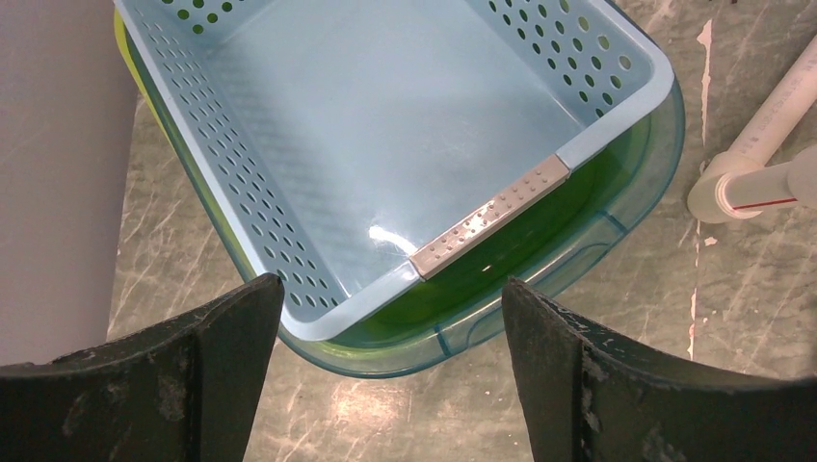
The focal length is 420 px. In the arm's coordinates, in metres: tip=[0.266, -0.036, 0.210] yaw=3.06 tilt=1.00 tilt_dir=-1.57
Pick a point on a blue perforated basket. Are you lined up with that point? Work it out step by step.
Blue perforated basket: pixel (383, 120)
Spot straight below the gripper: (403, 281)
Offset right in the image ≈ -0.029 m
Offset up in the image ≈ 0.114 m
Image right, in the arm's axes = (cos(yaw), sin(yaw)) = (cos(3.06), sin(3.06)) = (-0.997, 0.082)
Image up, in the arm's axes = (-sin(yaw), cos(yaw)) = (-0.082, -0.997)
Move = offset right × image right + offset up × image up = -0.029 × (-0.997, 0.082) + 0.114 × (-0.082, -0.997) = (0.020, -0.116) m
Goal = tip + move = (0.266, -0.036) + (0.020, -0.116) = (0.286, -0.152) m
Length of the move = √(0.020² + (-0.116)²) = 0.118 m
Lined up (within 0.02 m)? 0.118 ≥ 0.02, so no
